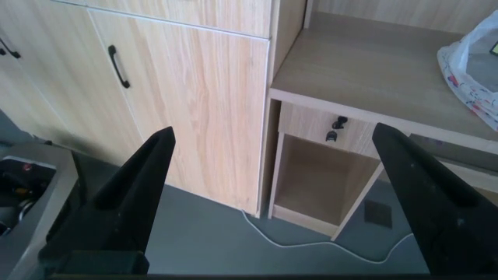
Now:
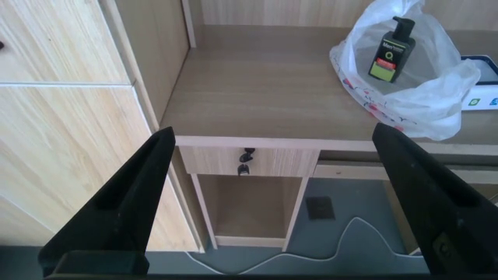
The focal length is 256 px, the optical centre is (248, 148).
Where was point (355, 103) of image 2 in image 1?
[456, 100]
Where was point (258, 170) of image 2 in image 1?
[343, 142]
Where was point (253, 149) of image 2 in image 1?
[346, 119]
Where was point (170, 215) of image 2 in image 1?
[248, 168]
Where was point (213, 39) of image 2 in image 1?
[324, 24]
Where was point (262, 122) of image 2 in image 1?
[361, 97]
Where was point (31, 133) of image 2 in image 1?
[176, 67]
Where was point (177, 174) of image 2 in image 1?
[268, 129]
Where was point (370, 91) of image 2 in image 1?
[478, 88]
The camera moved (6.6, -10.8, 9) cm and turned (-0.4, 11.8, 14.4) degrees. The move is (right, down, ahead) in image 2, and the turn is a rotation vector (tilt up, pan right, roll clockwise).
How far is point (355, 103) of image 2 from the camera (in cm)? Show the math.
In image 1: (456, 100)
Lens distortion: small
With the camera's turn undone = (456, 100) rotated by (0.4, -11.8, -14.4) degrees = (365, 66)
Shift in y = 66 - 103 = -37 px
Pixels from centre = 66 - 148 = -82 px
Depth = (focal length * move down - pixels from centre * move ahead) / shift = (256 * (-10.8) - (-82) * 9) / (-37) = (-2764.8 - (-738)) / (-37) = -2026.8 / (-37) = 54.8 cm
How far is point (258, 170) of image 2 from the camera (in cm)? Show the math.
In image 1: (343, 142)
Lens distortion: small
With the camera's turn undone = (343, 142) rotated by (0.4, -11.8, -14.4) degrees = (283, 125)
Shift in y = 125 - 170 = -45 px
Pixels from centre = 125 - 148 = -23 px
Depth = (focal length * move down - pixels from centre * move ahead) / shift = (256 * (-10.8) - (-23) * 9) / (-45) = (-2764.8 - (-207)) / (-45) = -2557.8 / (-45) = 56.8 cm
